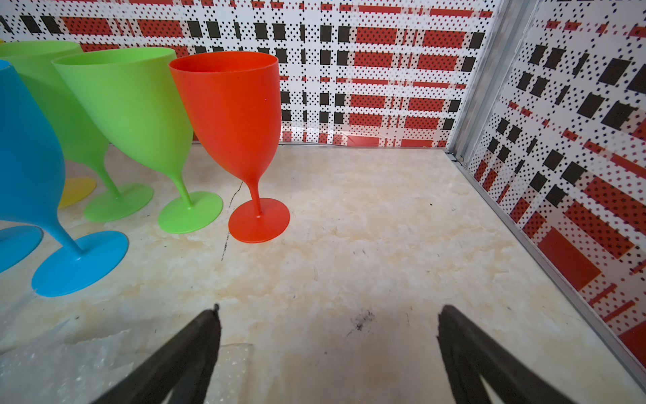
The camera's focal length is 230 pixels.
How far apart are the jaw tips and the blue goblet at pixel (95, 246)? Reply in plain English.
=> The separation between the fingertips and the blue goblet at pixel (95, 246) measures 295 millimetres.
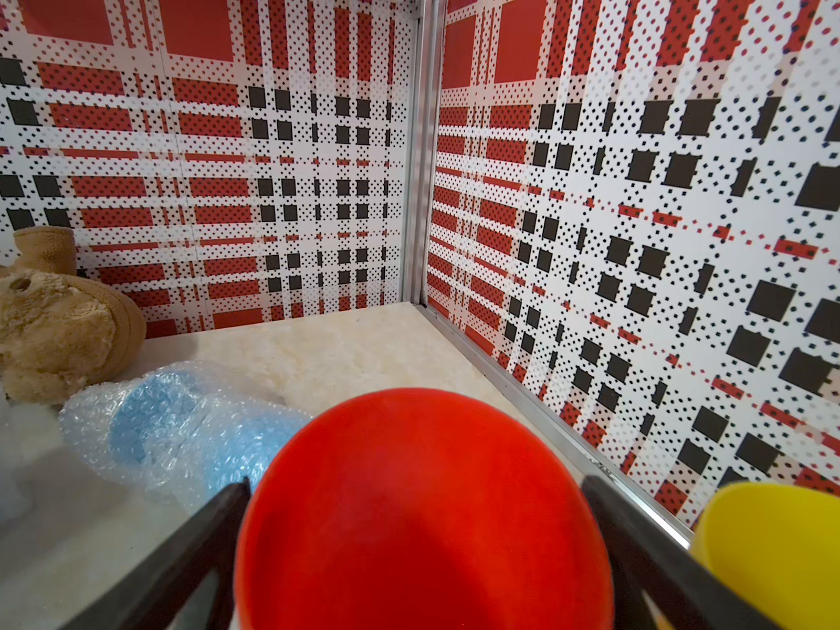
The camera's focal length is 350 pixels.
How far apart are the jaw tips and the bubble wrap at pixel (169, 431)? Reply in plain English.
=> The separation between the fingertips and the bubble wrap at pixel (169, 431) measures 226 millimetres.
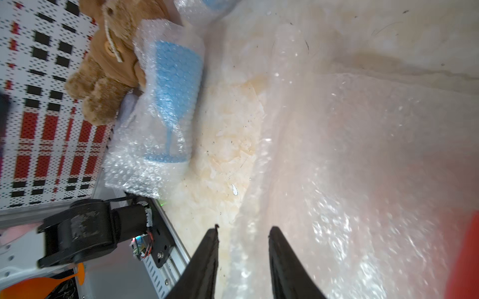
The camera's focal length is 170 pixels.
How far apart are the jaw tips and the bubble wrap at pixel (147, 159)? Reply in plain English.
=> The separation between the fingertips and the bubble wrap at pixel (147, 159) measures 214 millimetres.
